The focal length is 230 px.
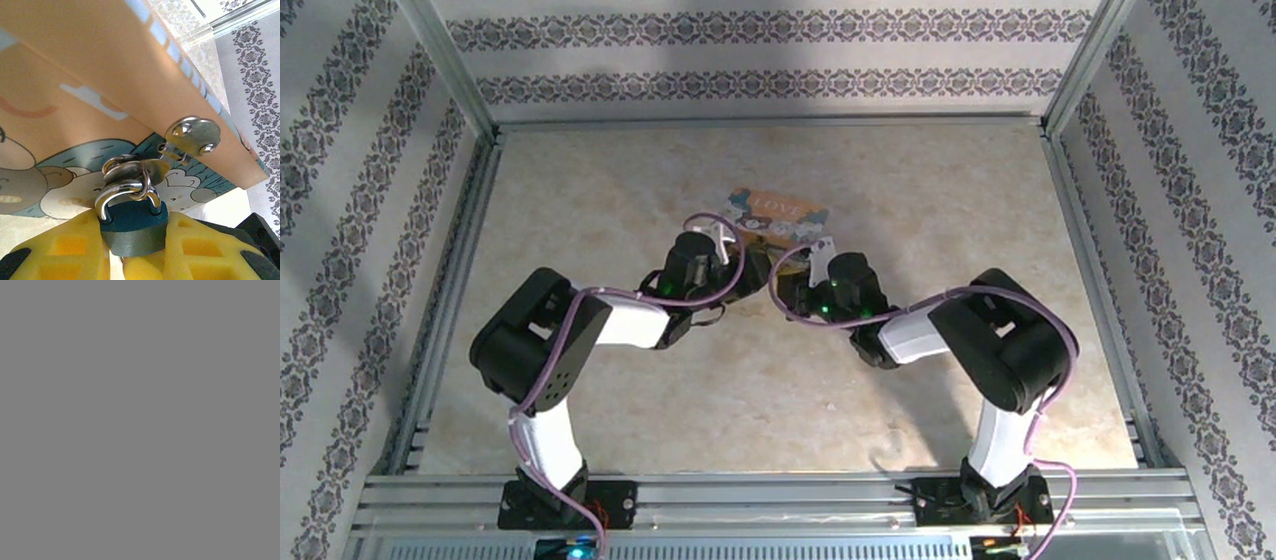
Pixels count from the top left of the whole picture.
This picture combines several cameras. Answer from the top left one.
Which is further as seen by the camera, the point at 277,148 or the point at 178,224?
the point at 277,148

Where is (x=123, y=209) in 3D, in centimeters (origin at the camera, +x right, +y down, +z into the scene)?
(-0.6, 2.5, 8.2)

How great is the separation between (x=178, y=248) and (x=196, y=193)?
4.6 cm

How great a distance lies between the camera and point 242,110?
0.652 m

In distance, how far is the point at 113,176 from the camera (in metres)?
0.072

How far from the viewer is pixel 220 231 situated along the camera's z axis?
0.410ft

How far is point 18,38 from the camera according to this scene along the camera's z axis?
0.036 meters

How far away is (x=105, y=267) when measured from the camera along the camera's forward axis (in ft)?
0.206

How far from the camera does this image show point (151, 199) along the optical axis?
0.078 meters

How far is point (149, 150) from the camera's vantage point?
0.228ft

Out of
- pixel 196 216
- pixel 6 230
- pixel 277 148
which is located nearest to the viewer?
pixel 6 230

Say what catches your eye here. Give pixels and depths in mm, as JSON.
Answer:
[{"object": "silver shackle", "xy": [124, 191], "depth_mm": 71}, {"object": "padlock", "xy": [135, 226], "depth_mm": 76}]

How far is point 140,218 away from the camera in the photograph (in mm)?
79

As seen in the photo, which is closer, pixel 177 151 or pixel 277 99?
pixel 177 151

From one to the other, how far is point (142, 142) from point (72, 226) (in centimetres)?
3.9

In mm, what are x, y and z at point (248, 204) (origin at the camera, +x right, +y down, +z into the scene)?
(267, 160, 567)

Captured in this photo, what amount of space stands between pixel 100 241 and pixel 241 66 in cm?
70.3

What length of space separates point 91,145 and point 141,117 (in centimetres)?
1.6
